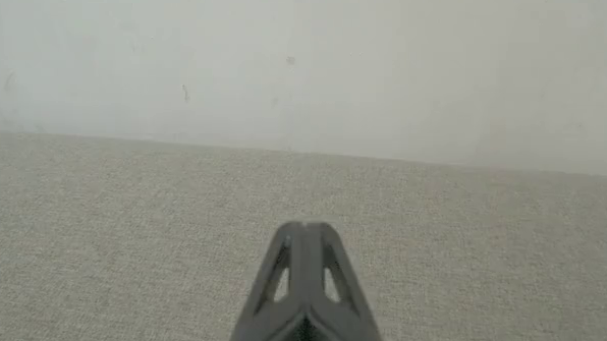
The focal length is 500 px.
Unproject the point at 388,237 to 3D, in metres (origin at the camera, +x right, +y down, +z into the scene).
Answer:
(0.058, 0.046, 0.343)

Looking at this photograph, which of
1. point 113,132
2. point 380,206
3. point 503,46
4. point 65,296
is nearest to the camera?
point 65,296

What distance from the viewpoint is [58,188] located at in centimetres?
38.6

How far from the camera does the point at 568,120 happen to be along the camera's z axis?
0.54 m

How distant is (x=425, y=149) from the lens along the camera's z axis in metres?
0.58

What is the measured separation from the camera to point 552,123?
0.55 m

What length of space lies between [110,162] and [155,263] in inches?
5.89

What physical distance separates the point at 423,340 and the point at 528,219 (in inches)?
6.16

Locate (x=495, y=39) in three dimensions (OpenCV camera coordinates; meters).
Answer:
(0.195, -0.133, 0.508)

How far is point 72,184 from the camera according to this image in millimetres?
392

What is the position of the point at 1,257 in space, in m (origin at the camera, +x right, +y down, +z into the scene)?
(-0.190, 0.055, 0.315)

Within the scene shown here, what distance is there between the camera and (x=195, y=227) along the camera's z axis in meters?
0.35

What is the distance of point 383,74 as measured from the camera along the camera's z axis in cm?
54.5

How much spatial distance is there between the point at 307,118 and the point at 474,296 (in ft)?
1.09

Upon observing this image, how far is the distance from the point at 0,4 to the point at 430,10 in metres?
0.47

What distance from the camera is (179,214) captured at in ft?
1.18

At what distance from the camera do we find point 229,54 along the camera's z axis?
0.56m

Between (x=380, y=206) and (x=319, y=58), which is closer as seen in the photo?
(x=380, y=206)

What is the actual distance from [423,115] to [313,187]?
0.722 ft

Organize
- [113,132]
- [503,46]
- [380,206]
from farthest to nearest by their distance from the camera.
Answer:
[113,132]
[503,46]
[380,206]

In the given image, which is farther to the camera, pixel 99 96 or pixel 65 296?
pixel 99 96

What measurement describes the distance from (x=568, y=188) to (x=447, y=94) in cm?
17.4

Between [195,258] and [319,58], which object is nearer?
[195,258]
